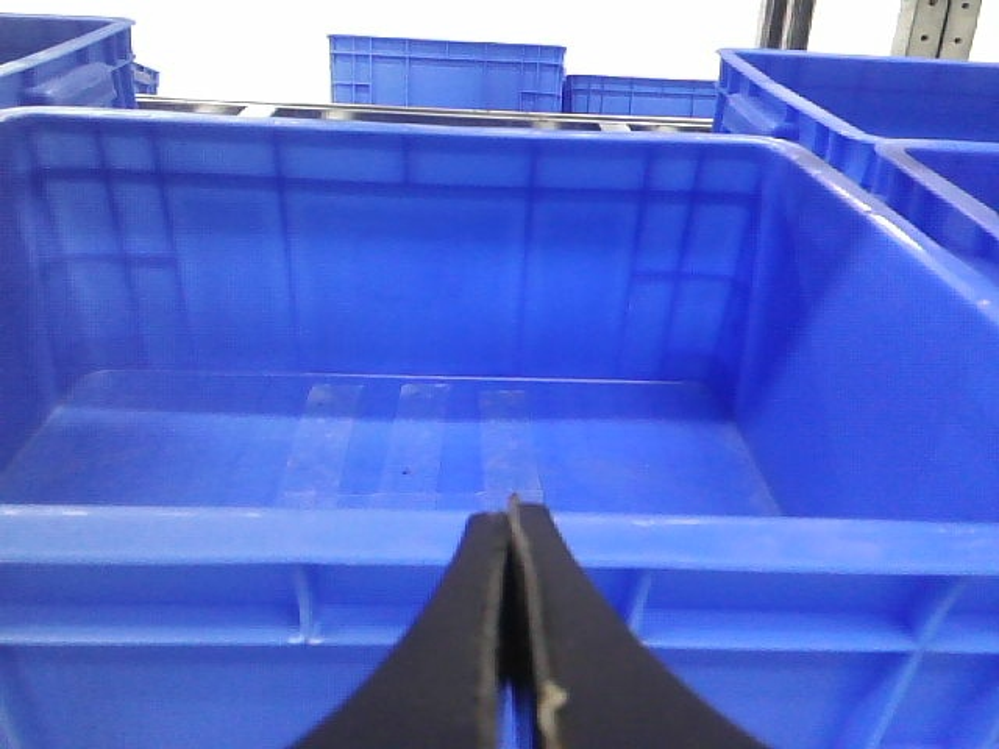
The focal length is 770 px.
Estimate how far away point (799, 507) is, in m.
0.377
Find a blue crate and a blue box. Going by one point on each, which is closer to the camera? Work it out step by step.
Blue crate: at (376, 69), depth ~ 141.6 cm
Blue box: at (60, 61), depth ~ 55.7 cm
Compare the depths: 55.7 < 141.6
Answer: blue box
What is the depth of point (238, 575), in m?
0.157
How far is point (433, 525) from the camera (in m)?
0.156
